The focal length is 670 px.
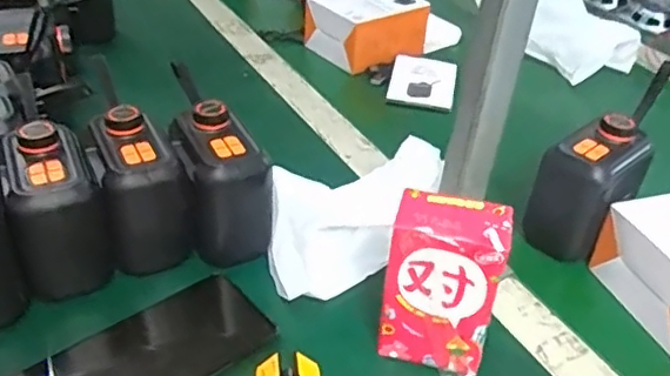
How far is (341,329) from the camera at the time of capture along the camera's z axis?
0.449 m

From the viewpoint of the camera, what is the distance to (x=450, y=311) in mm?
393

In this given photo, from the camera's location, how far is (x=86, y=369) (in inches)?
19.59

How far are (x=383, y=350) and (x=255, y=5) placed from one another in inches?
28.26

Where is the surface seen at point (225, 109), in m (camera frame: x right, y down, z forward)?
(-0.078, -0.056, 0.475)

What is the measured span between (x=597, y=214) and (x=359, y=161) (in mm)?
218

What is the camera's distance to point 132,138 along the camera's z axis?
45.9 centimetres

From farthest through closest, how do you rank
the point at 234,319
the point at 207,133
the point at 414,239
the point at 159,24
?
the point at 159,24
the point at 234,319
the point at 207,133
the point at 414,239

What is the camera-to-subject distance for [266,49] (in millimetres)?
809

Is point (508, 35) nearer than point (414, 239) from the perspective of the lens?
No

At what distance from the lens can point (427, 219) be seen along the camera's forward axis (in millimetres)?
374

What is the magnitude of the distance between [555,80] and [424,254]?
0.478 meters

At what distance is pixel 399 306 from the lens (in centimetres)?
40.3

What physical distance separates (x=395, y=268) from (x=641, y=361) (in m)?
0.234

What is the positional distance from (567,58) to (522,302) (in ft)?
1.327

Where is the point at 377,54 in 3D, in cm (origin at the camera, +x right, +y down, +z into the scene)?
(4.9, -15.3, 77.1)

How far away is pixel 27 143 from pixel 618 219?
412mm

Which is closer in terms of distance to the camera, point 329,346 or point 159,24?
point 329,346

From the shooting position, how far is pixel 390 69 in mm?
764

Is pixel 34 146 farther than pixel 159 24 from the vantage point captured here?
No

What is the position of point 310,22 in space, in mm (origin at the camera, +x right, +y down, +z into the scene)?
(-30, -202, 820)

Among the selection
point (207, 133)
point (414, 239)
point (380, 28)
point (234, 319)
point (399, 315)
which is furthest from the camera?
point (380, 28)

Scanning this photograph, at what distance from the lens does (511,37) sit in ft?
1.374
